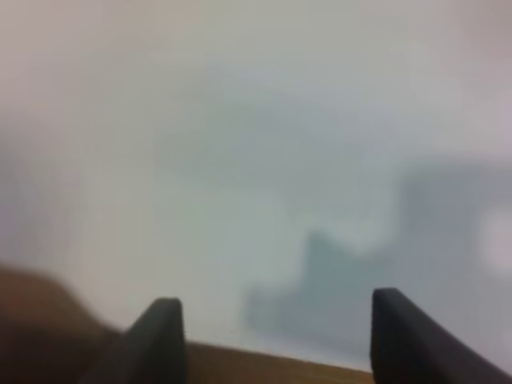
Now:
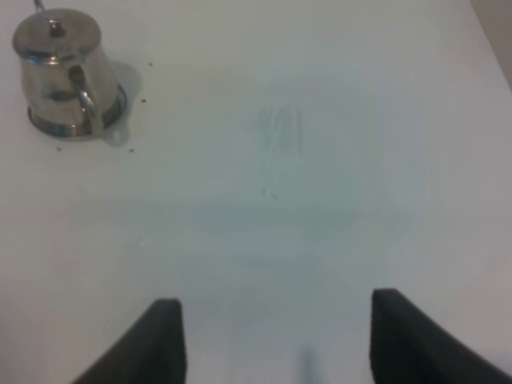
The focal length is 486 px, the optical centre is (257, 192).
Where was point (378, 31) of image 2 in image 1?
out of view
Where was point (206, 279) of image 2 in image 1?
[264, 144]
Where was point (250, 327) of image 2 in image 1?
[309, 205]
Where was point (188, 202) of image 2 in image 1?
[251, 43]
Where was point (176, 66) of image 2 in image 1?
out of view
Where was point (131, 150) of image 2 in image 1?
out of view
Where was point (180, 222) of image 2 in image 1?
[240, 69]
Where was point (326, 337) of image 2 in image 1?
[395, 228]
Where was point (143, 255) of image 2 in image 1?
[195, 106]
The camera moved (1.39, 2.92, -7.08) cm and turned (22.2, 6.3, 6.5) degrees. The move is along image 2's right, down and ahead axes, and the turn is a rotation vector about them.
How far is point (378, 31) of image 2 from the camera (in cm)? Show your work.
Match in image 1: out of view, so can't triangulate
Depth ≈ 62.7 cm
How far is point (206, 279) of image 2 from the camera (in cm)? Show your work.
Match in image 1: (264, 144)
Lens distortion: small
Corrected for the turn = (264, 144) rotated by (-22.2, -6.3, -6.5) degrees = (214, 339)
Disparity in y = 339 − 279 = 60 px
Pixels from centre = 339 − 192 = 147 px
Depth = (focal length × move down − pixels from centre × move ahead) ÷ disparity = (486 × 2.92 − 147 × (-7.08)) ÷ 60 = (1419.12 − (-1040.76)) ÷ 60 = 2459.88 ÷ 60 = 41.0 cm
